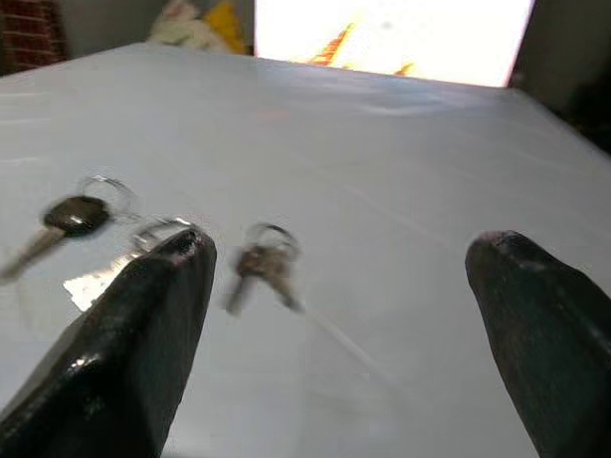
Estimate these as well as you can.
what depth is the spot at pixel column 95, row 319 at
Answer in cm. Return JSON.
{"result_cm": 6.2}

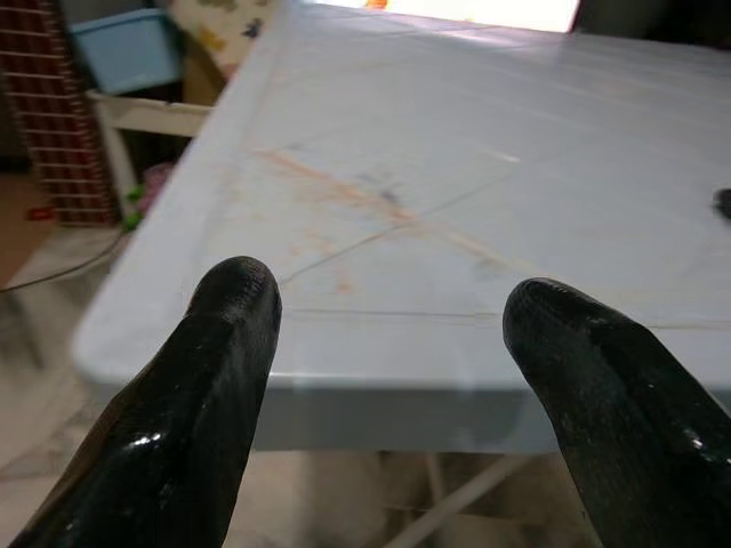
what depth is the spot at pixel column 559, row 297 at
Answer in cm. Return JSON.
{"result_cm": 9.0}

